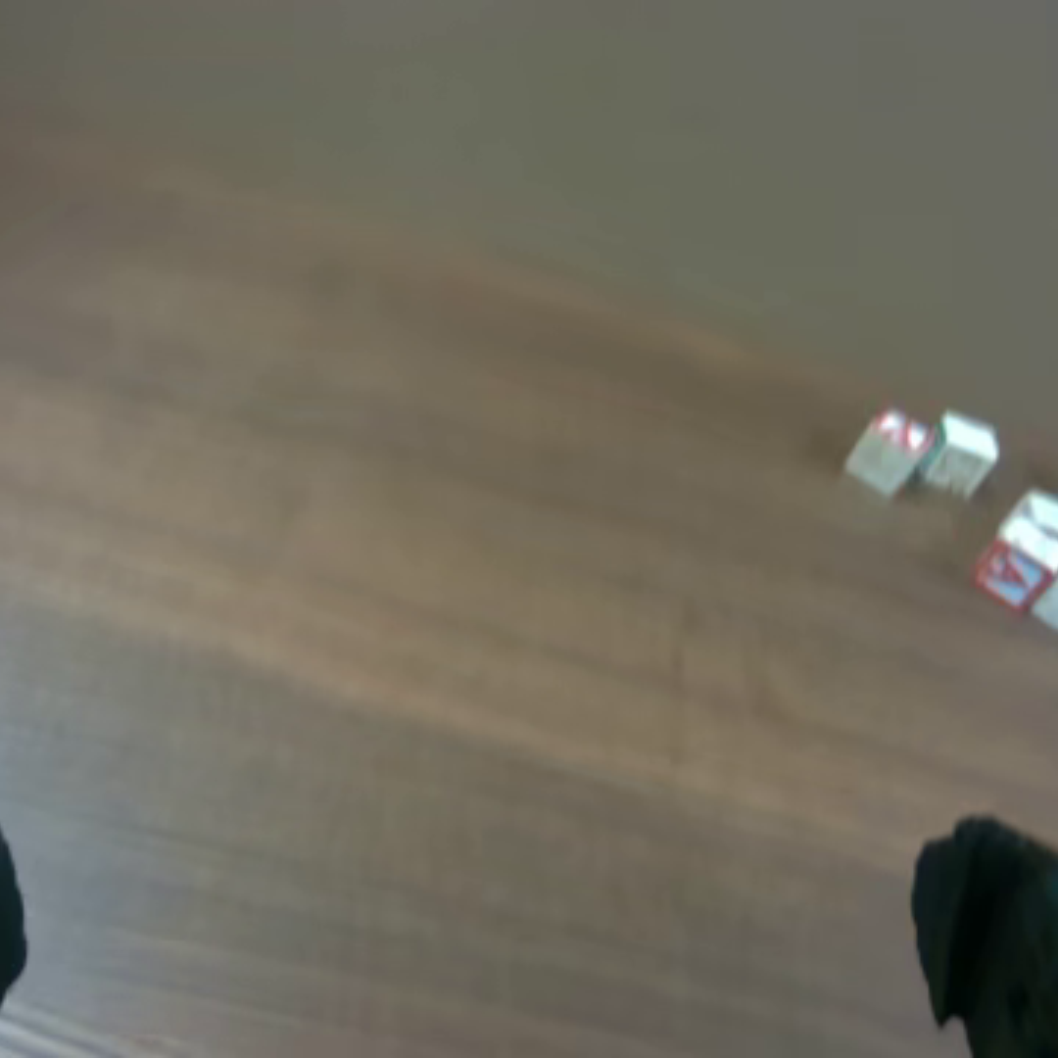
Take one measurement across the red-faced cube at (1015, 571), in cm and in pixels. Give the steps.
True span ≈ 3.8 cm
Edges: (999, 597), (1041, 530)
Apparent span = √((1041 - 999)² + (597 - 530)²) = 79 px
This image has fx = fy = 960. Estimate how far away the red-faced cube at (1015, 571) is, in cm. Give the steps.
Distance = focal length · true span / apparent span = 960 · 3.8 / 79 = 46.2 cm
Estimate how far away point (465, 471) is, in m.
0.428
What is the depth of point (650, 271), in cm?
60.0
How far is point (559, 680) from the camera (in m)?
0.348
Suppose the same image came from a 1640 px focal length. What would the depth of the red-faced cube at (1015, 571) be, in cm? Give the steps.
Distance = focal length · true span / apparent span = 1640 · 3.8 / 79 = 78.9 cm
